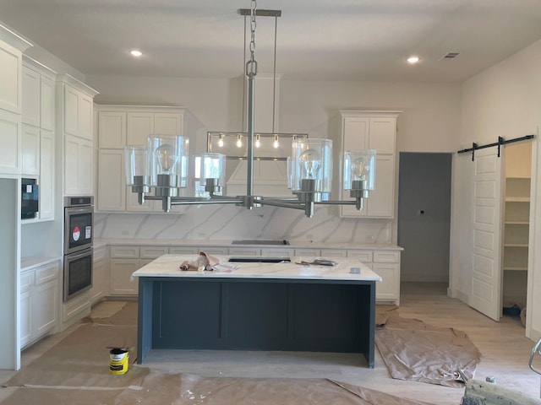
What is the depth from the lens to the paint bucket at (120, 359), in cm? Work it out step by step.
Edges: (118, 347), (118, 374)
True size across the view ≈ 23.0 cm
Apparent size = 374 - 347 = 27 px
Focal length ≈ 390 px
Depth = focal length × true size / apparent size = 390 × 23.0 / 27 = 332.2 cm
